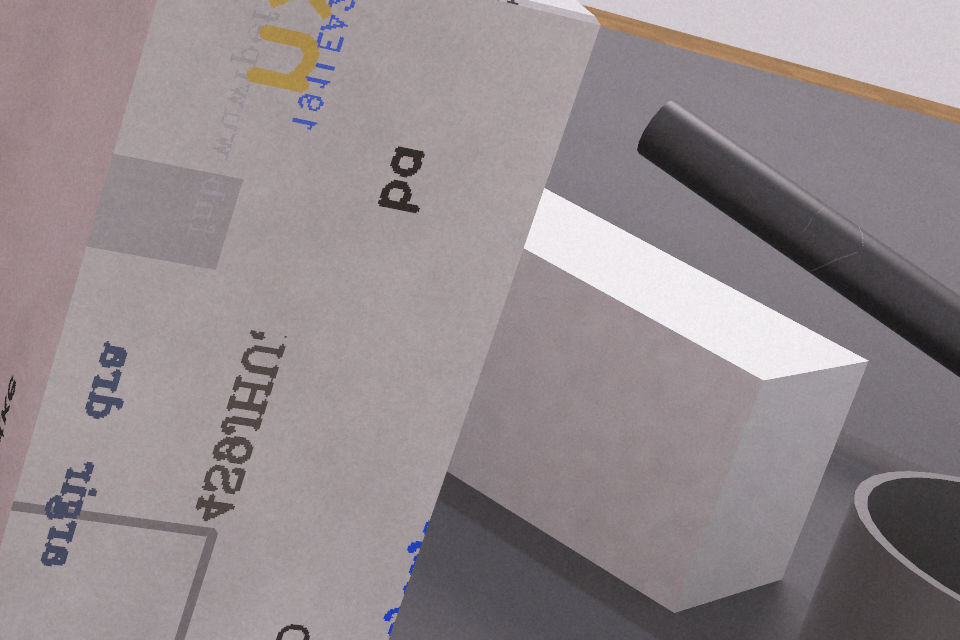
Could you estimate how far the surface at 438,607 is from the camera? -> 623 mm
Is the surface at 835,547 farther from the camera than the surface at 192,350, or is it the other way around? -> The surface at 835,547
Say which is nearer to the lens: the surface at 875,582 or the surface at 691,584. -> The surface at 875,582
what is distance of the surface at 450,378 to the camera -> 349 mm
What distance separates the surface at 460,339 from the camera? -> 347 mm
